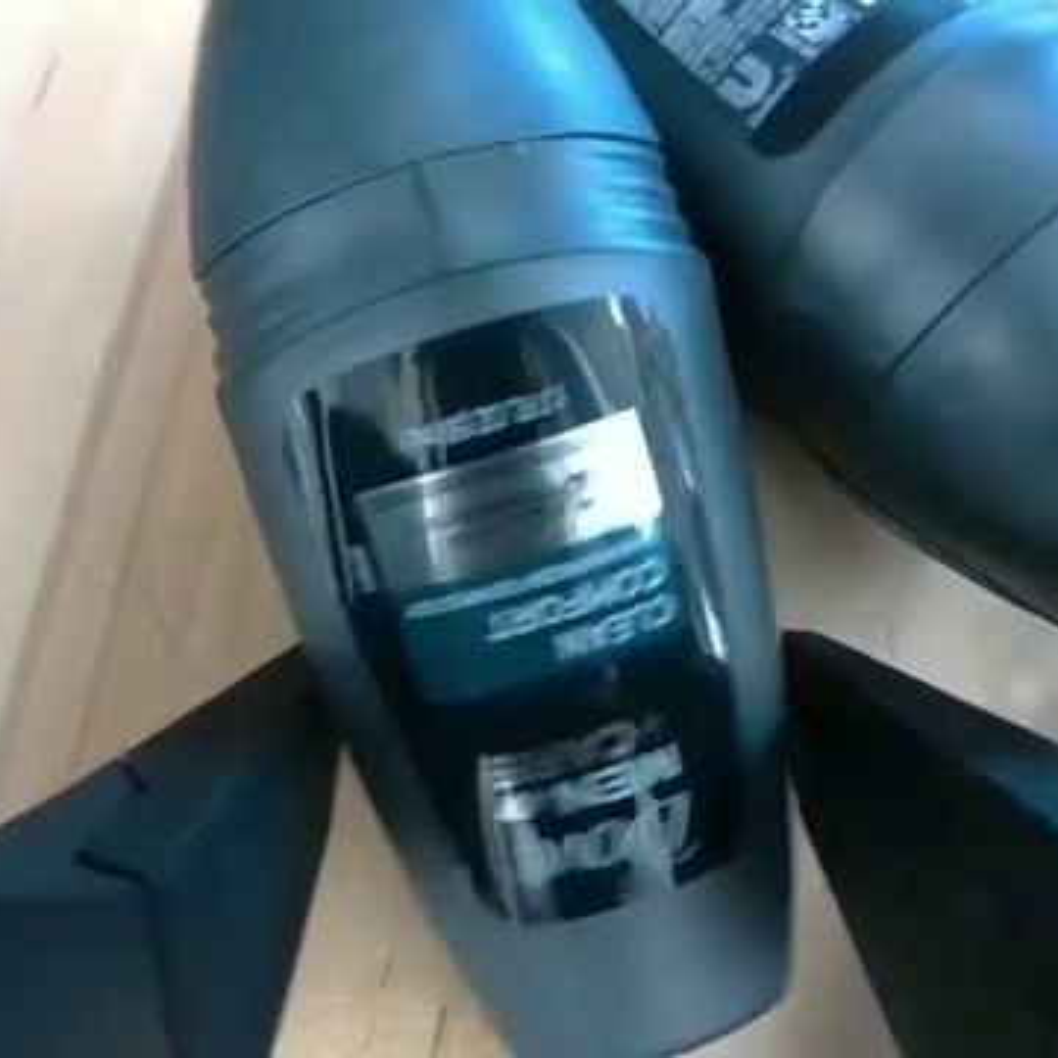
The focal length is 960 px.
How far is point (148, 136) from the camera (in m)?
0.119
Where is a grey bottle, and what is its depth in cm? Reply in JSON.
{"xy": [477, 398], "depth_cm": 7.7}
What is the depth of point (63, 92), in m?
0.120
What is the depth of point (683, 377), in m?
0.081
